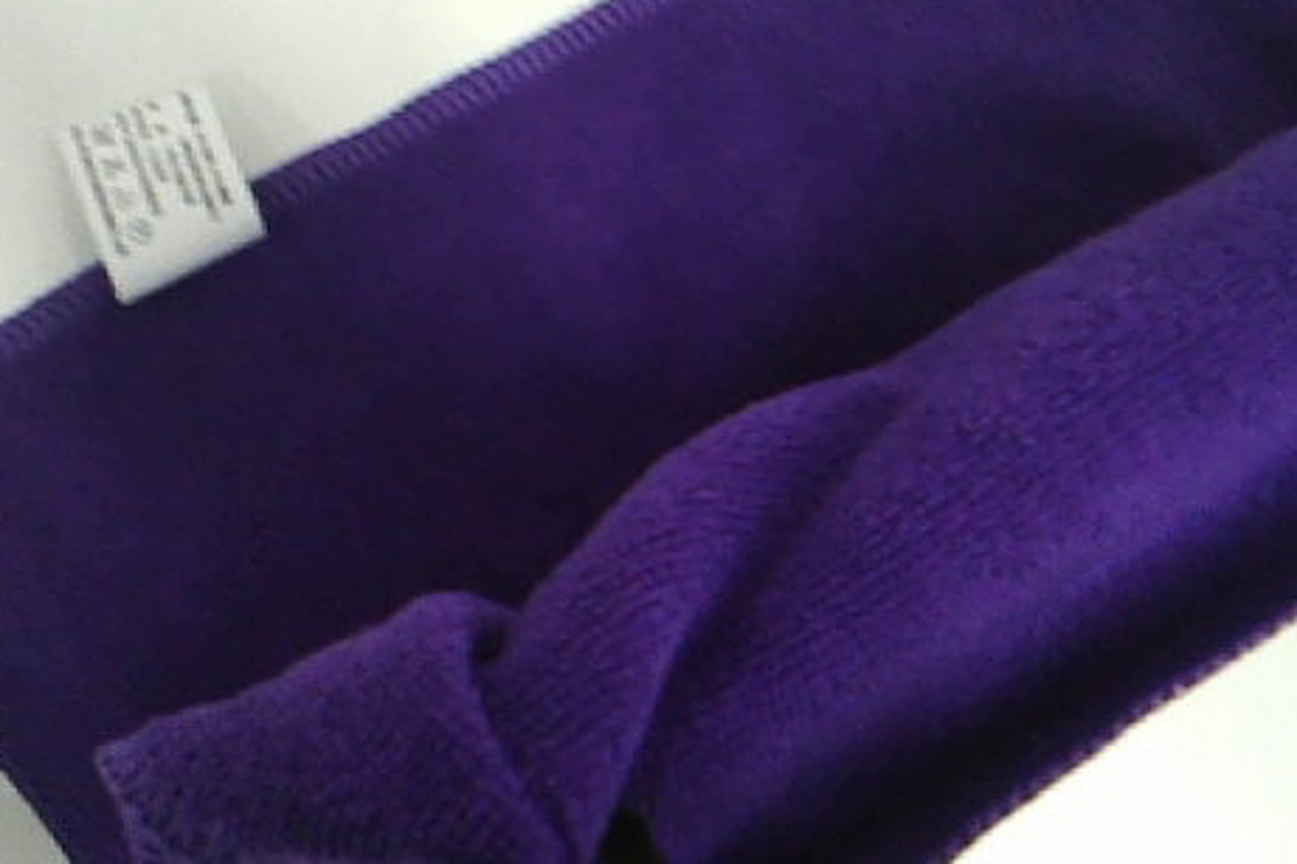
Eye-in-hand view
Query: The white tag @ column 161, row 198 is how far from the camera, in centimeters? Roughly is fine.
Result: 23cm
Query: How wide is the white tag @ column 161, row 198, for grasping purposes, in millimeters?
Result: 26mm
